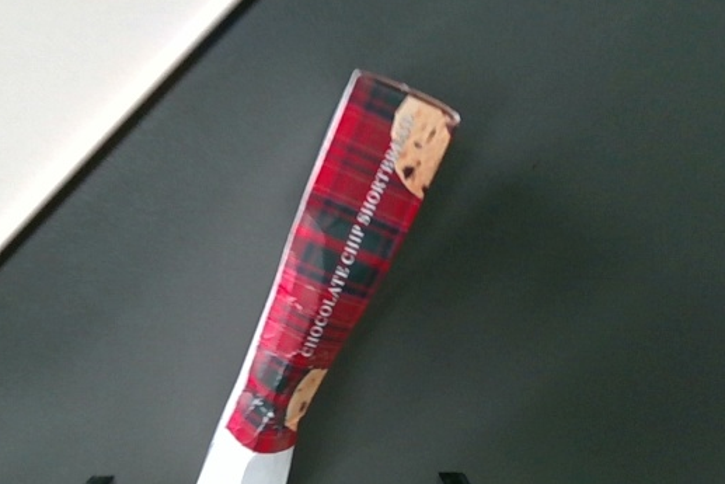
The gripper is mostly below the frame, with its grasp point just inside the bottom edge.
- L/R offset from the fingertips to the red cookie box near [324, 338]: Right: 1.6cm
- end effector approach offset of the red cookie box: 4.2cm
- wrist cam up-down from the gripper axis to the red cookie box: Up: 3.2cm
